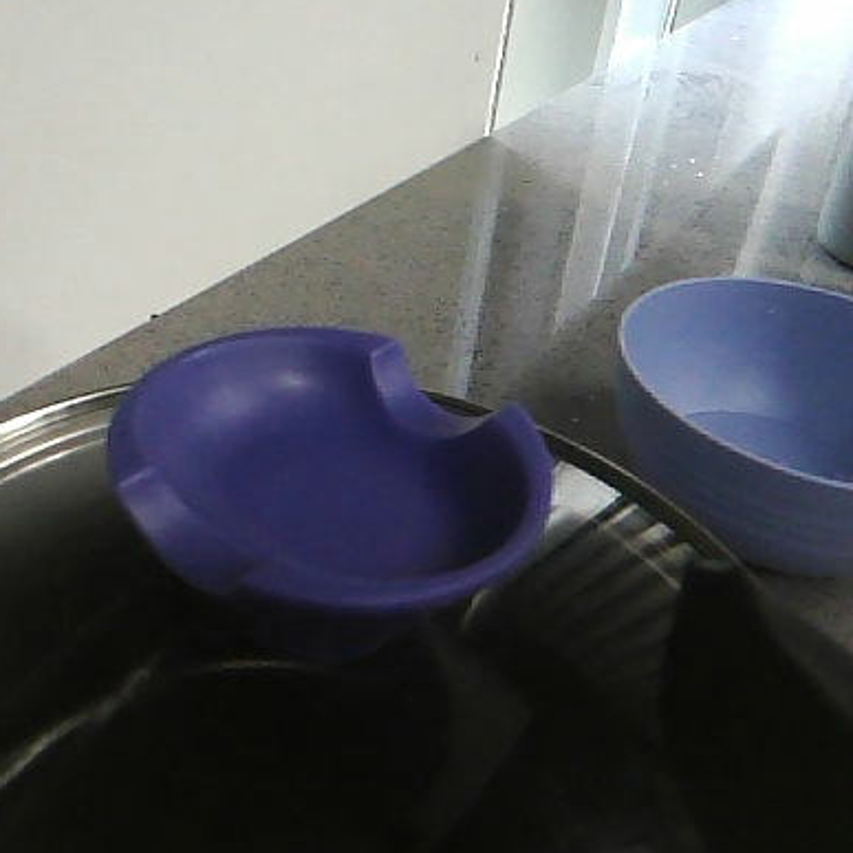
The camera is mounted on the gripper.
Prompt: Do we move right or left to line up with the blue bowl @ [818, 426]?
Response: Right.

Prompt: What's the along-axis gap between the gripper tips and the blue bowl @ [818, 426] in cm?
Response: 33.6 centimetres.

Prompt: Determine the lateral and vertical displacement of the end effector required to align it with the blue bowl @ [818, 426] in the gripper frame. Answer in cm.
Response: 21.5 centimetres to the right, then 14.1 centimetres down.

